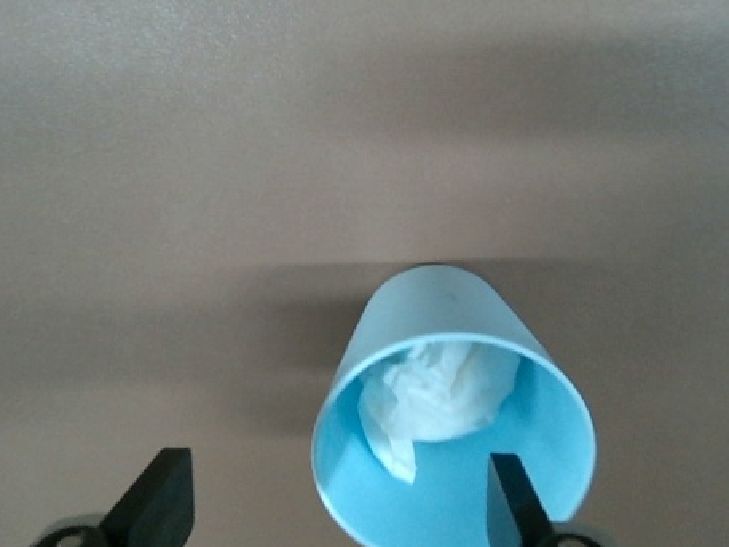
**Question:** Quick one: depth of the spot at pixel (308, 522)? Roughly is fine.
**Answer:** It's roughly 28 cm from the lens.

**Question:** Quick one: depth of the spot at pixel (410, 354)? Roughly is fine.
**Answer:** It's roughly 20 cm from the lens.

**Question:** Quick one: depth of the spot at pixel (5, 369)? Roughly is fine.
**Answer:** It's roughly 26 cm from the lens.

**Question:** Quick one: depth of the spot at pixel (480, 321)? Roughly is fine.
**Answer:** It's roughly 17 cm from the lens.

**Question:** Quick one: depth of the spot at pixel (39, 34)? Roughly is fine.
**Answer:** It's roughly 21 cm from the lens.

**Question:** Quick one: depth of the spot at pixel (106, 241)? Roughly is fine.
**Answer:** It's roughly 24 cm from the lens.

